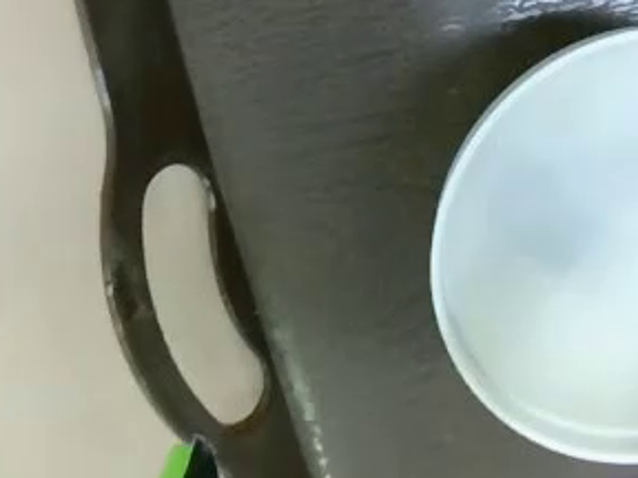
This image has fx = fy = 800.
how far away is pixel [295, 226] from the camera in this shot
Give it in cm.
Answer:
23.6 cm
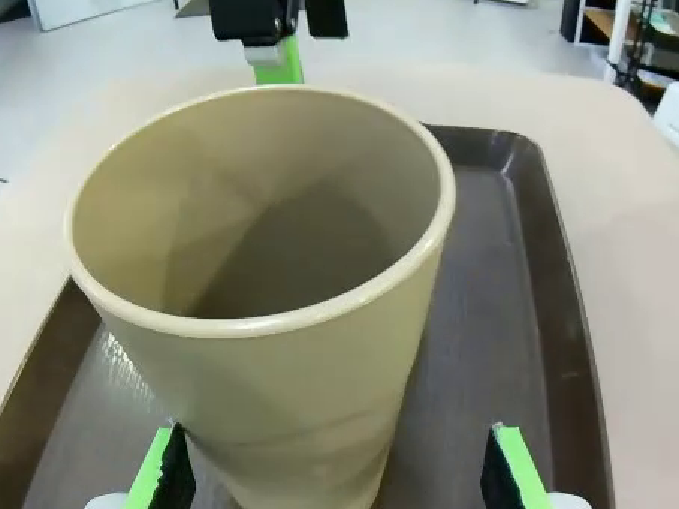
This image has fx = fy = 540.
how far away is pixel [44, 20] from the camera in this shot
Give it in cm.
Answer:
344.2 cm
